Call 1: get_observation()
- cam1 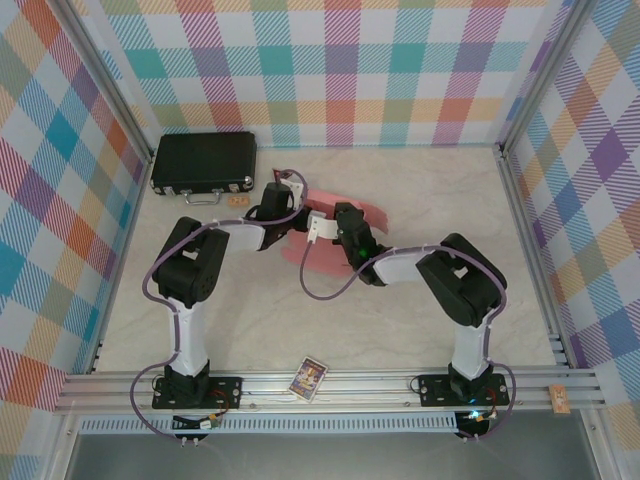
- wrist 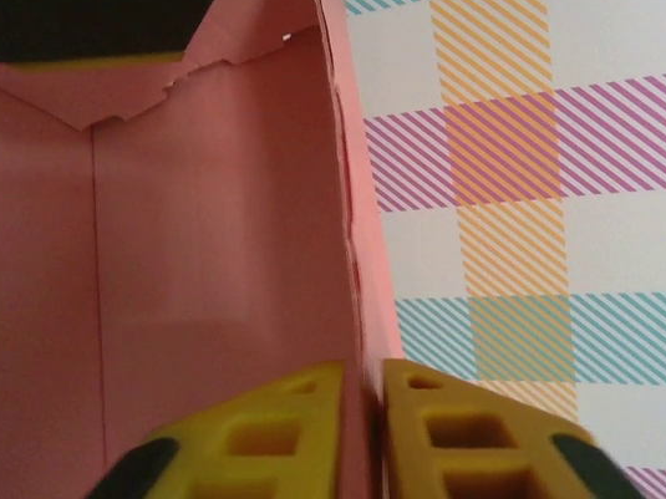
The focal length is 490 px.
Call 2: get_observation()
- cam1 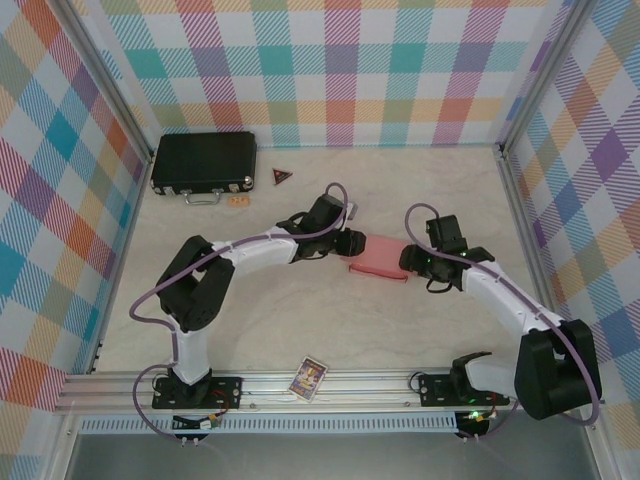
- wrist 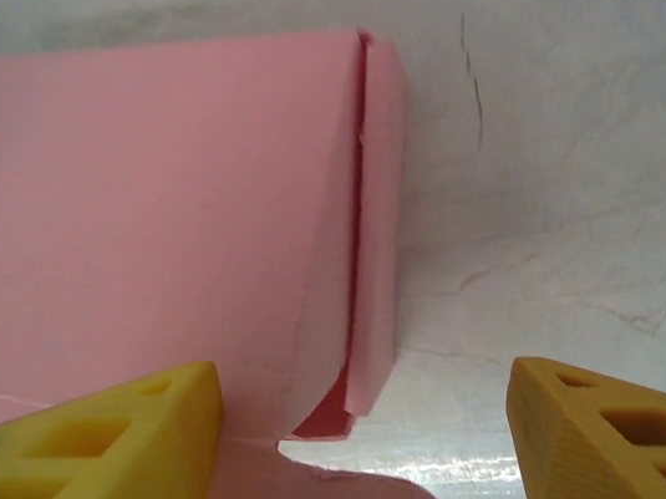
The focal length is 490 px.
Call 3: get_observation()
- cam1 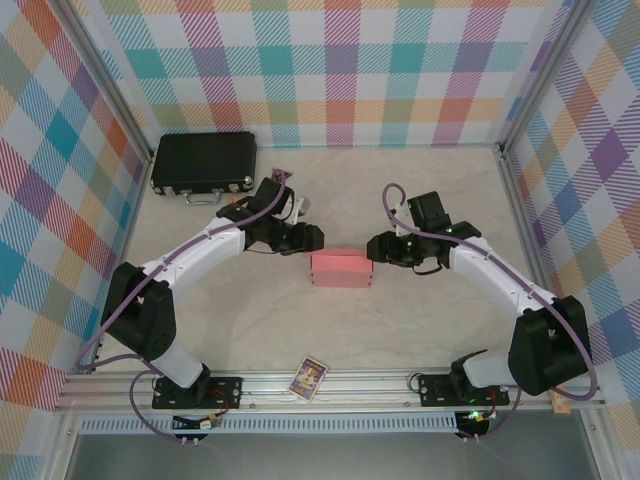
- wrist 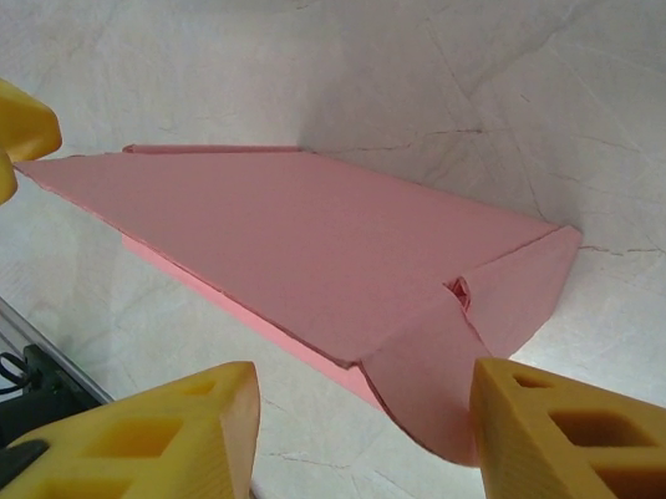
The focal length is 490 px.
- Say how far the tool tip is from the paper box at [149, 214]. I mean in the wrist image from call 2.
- Around 68mm to the paper box at [149, 214].
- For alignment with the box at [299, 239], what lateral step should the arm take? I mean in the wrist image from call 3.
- Roughly 17mm left for the box at [299, 239].
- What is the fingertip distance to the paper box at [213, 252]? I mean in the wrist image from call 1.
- My estimate: 77mm.
